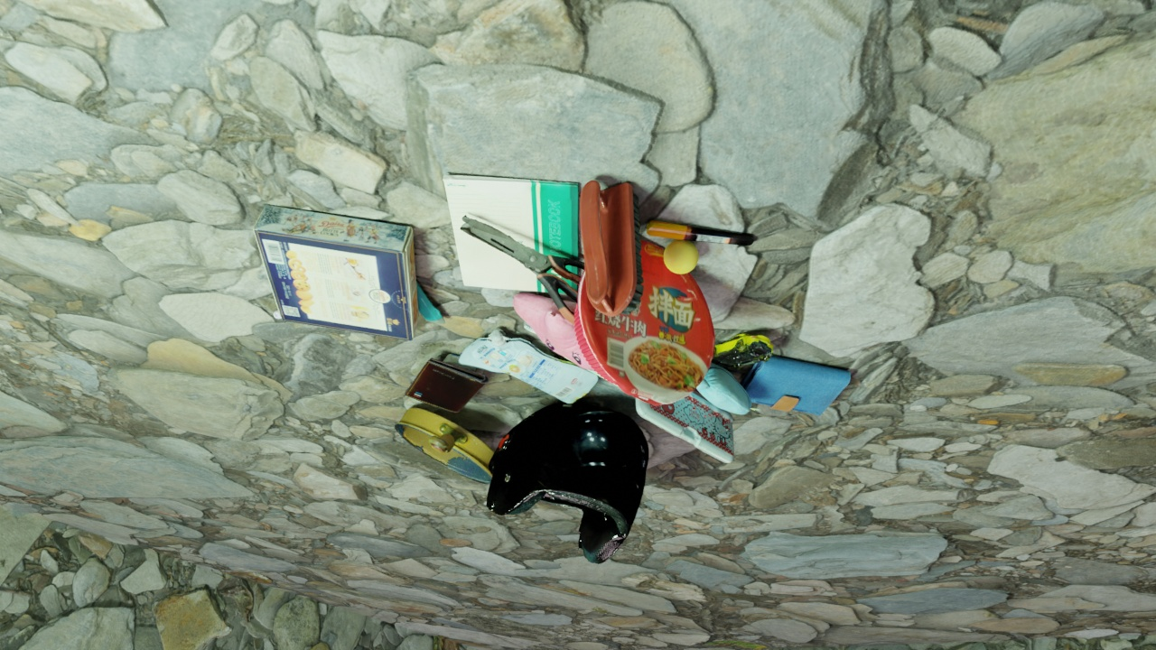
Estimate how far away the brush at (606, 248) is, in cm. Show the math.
Edge pixels: (597, 181), (609, 316)
Actual span across the view: about 14.4 cm
Apparent span = sqrt((609 - 597)^2 + (316 - 181)^2) = 136 px
Focal length: about 830 px
Depth = focal length * actual span / apparent span = 830 * 14.4 / 136 = 87.9 cm
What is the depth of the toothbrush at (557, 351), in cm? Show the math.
Edge pixels: (525, 324), (594, 372)
Actual span across the view: about 12.3 cm
Apparent span = sqrt((594 - 525)^2 + (372 - 324)^2) = 84 px
Depth = focal length * actual span / apparent span = 830 * 12.3 / 84 = 121.5 cm
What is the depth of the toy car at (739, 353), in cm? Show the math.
Edge pixels: (713, 361), (771, 342)
Actual span across the view: about 8.4 cm
Apparent span = sqrt((771 - 713)^2 + (361 - 342)^2) = 61 px
Depth = focal length * actual span / apparent span = 830 * 8.4 / 61 = 114.3 cm
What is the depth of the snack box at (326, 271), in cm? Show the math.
Edge pixels: (261, 260), (416, 281)
Actual span across the view: about 19.8 cm
Apparent span = sqrt((416 - 261)^2 + (281 - 260)^2) = 156 px
Depth = focal length * actual span / apparent span = 830 * 19.8 / 156 = 105.3 cm
